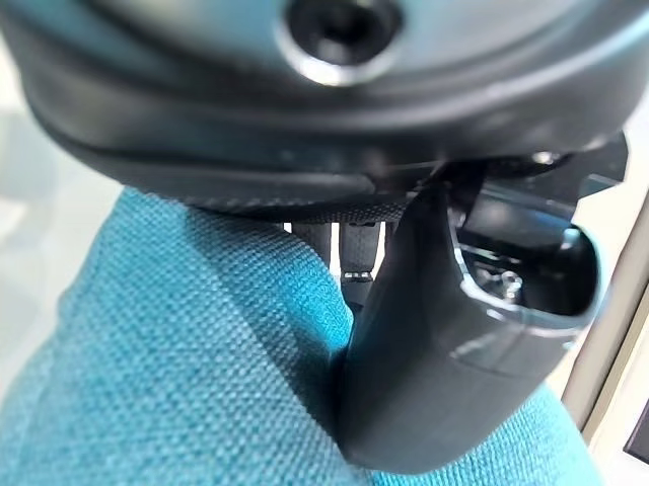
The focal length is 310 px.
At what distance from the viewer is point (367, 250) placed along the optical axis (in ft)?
0.42

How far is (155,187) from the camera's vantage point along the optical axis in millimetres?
64

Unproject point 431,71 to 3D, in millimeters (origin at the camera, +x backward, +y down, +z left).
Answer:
(-44, -26, -13)

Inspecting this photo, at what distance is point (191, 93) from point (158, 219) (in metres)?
0.04

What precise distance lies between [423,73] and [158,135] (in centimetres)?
4.4

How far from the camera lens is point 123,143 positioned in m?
0.06

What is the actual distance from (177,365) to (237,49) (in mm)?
52

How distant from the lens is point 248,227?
0.244ft

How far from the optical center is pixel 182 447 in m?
0.05

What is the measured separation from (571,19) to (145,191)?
0.08 m

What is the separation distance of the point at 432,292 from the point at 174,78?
0.170 feet

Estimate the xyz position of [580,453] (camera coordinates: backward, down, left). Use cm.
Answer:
(-8.2, 5.3, -6.5)

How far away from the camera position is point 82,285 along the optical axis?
67mm

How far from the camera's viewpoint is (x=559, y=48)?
1.62 inches

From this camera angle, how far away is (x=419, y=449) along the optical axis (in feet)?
0.20

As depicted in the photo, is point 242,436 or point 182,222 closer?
point 242,436

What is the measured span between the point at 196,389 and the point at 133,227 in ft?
0.14

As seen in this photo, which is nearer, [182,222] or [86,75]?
[86,75]

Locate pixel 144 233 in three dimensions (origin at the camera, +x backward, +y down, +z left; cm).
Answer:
(-7.2, -0.5, 4.5)

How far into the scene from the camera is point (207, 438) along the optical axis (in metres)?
0.05
